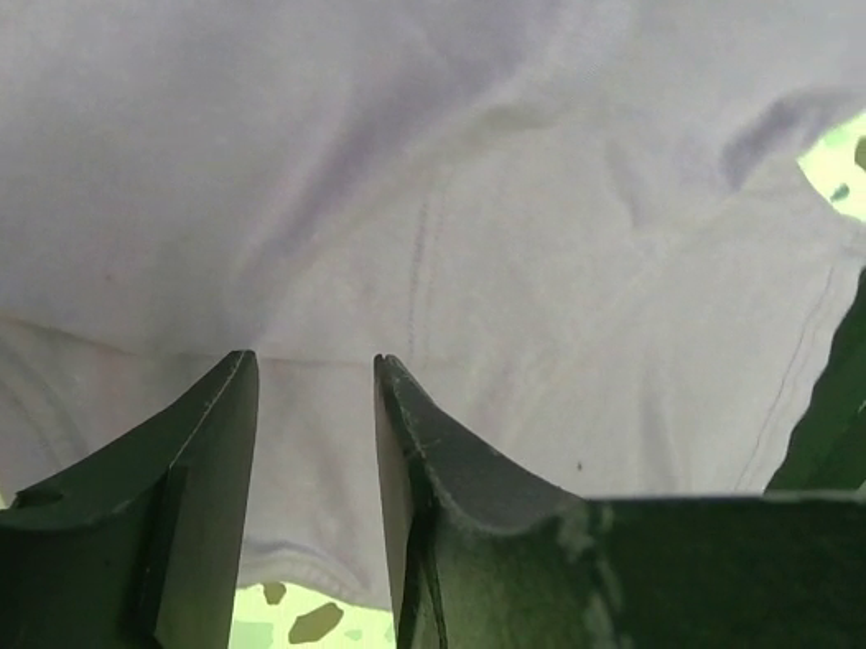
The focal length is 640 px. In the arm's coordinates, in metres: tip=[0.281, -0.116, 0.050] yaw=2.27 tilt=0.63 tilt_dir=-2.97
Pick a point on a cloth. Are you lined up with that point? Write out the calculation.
Cloth: at (468, 121)
Spot straight below the gripper: (267, 298)
Gap right in the image ≈ 0.065 m
Gap up in the image ≈ 0.049 m
Image right, in the arm's axes = (cos(yaw), sin(yaw)) = (cos(2.27), sin(2.27)) = (-0.644, 0.765)
Image up, in the arm's axes = (-sin(yaw), cos(yaw)) = (-0.765, -0.644)
Move = gap right * image right + gap up * image up = 0.065 * (-0.644, 0.765) + 0.049 * (-0.765, -0.644) = (-0.079, 0.018) m
New position = tip + move = (0.281, -0.116) + (-0.079, 0.018) = (0.202, -0.098) m
Length of the move = sqrt((-0.079)^2 + 0.018^2) = 0.081 m
Lined up (within 0.02 m)? 0.081 >= 0.02, so no
